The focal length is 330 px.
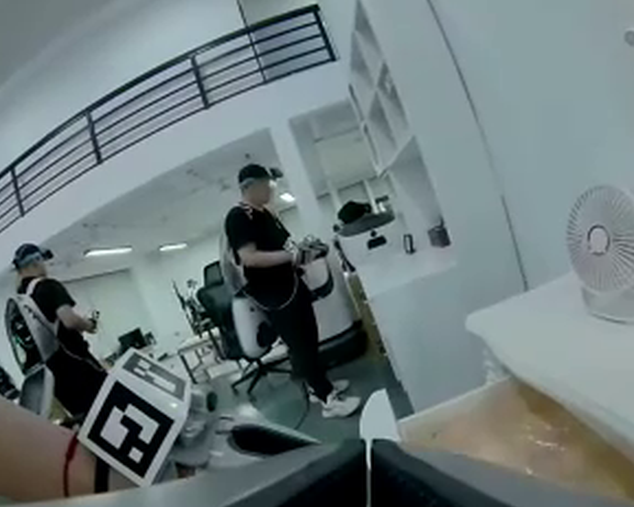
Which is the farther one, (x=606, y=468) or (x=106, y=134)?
(x=106, y=134)

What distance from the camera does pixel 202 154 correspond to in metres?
3.516

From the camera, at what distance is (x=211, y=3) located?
11.819 ft

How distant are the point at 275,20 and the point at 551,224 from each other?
3.846 meters

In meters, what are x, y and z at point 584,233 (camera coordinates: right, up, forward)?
(0.363, 0.034, 0.367)

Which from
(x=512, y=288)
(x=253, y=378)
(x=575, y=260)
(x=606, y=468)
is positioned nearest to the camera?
(x=606, y=468)

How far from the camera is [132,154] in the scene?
3.636 m

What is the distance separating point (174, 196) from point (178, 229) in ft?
1.776

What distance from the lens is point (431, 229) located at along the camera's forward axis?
173.0 centimetres

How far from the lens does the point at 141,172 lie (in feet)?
11.904

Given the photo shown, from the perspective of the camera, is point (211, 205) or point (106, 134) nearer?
point (106, 134)

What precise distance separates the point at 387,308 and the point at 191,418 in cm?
102.9

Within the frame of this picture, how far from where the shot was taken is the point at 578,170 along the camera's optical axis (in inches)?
25.27

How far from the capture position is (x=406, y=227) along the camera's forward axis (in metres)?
1.843

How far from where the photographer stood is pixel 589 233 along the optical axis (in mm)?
359

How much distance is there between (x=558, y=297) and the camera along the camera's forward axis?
0.489m

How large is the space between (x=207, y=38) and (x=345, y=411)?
4.180 meters

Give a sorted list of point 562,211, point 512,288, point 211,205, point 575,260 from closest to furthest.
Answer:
point 575,260 → point 562,211 → point 512,288 → point 211,205

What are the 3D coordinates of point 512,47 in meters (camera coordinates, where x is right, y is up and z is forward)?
(0.501, 0.568, 0.725)

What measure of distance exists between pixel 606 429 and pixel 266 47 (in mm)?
4181

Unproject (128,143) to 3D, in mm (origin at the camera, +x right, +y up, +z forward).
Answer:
(-2236, 1301, 3678)

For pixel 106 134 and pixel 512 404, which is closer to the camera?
pixel 512 404

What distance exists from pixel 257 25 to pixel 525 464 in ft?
14.340
